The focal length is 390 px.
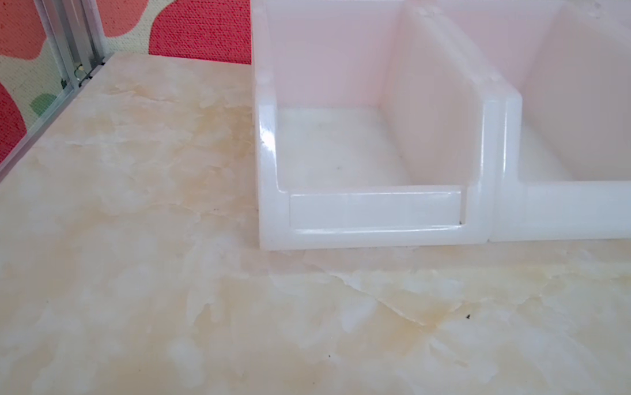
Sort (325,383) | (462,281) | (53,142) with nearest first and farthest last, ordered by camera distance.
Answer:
(325,383)
(462,281)
(53,142)

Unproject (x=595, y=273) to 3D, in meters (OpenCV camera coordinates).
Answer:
(0.158, 0.042, 0.233)

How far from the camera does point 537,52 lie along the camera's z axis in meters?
0.34

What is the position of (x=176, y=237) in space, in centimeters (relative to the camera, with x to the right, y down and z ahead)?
(-8.3, 2.3, 22.0)

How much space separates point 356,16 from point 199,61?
162 mm

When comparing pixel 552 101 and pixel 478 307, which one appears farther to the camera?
pixel 552 101

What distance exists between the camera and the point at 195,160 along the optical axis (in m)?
0.28

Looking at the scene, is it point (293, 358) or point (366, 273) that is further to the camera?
point (366, 273)

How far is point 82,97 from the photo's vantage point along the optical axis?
0.32 m

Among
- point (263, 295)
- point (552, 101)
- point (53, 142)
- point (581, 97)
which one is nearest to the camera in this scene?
point (263, 295)

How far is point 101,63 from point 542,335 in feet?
1.44

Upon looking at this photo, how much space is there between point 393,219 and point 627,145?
0.545ft

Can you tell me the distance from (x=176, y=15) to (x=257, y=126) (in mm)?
273

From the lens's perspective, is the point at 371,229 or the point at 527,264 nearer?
the point at 371,229

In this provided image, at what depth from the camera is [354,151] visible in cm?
30.2

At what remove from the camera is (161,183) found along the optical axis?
9.97 inches

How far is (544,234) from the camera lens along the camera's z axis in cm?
22.0

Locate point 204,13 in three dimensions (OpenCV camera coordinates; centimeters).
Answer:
(-11.3, -16.8, 39.9)

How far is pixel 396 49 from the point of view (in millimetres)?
312

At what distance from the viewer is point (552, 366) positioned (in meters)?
0.19

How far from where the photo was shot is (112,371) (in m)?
0.16

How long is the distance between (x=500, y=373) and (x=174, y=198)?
0.20 meters

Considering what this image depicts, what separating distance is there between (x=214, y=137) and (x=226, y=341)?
6.48 inches
